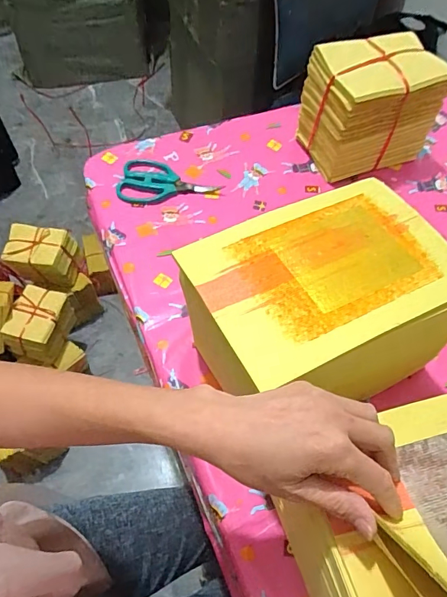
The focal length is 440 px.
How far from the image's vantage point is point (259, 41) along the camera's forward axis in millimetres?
1369

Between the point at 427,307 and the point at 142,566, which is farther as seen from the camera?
the point at 142,566

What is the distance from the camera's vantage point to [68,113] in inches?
79.17

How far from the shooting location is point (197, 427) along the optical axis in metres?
0.268

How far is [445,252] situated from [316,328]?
0.153 metres

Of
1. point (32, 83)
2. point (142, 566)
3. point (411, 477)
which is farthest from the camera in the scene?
point (32, 83)

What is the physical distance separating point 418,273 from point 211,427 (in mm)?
236

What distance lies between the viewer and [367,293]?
14.55 inches

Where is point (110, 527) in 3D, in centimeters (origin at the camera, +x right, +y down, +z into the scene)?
(-15.1, 30.6, 54.7)

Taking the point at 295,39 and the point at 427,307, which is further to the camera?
the point at 295,39

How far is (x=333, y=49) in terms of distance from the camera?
2.084 ft

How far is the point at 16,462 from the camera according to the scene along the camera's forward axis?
110.5 centimetres

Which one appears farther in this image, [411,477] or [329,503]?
[411,477]

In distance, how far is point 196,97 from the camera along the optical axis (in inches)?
68.98

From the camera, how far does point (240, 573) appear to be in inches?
15.11

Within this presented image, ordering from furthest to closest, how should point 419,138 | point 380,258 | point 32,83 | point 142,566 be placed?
point 32,83, point 419,138, point 142,566, point 380,258

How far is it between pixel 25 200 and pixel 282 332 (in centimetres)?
159.6

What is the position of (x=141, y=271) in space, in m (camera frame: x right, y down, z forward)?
(-0.109, -0.032, 0.595)

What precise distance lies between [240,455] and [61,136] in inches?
75.26

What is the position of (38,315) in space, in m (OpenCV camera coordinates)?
(-0.482, 0.052, 1.156)

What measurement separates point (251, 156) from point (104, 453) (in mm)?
887

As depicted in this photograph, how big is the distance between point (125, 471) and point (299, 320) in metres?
0.987

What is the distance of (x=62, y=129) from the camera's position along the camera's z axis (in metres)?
1.902
